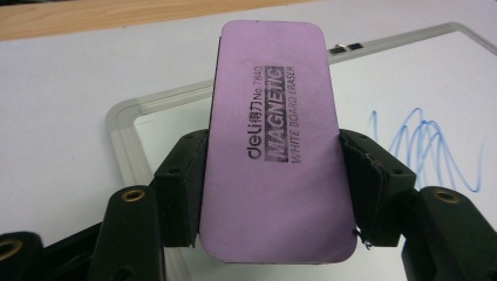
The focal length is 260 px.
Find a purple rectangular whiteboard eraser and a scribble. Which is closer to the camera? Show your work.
Purple rectangular whiteboard eraser: pixel (277, 219), depth ≈ 7.9 cm
Scribble: pixel (419, 145), depth ≈ 21.2 cm
Compare the depths: 7.9 < 21.2
Closer: purple rectangular whiteboard eraser
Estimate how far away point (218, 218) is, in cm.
8.0
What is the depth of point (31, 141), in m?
0.173
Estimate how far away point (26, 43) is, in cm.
22.5
